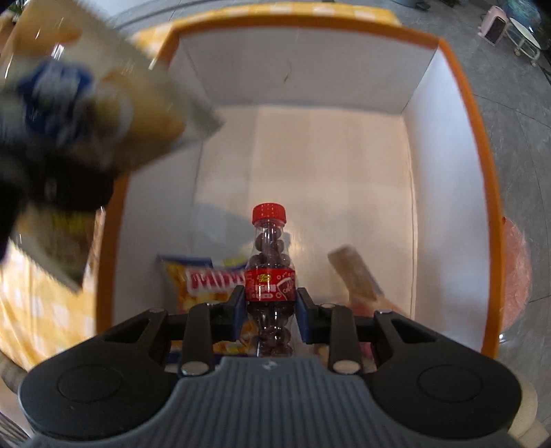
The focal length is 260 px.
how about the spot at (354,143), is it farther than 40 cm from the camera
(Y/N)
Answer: N
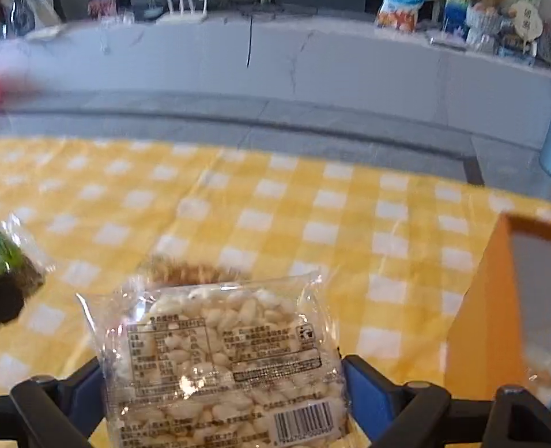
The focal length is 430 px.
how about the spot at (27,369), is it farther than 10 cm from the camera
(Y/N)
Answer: Y
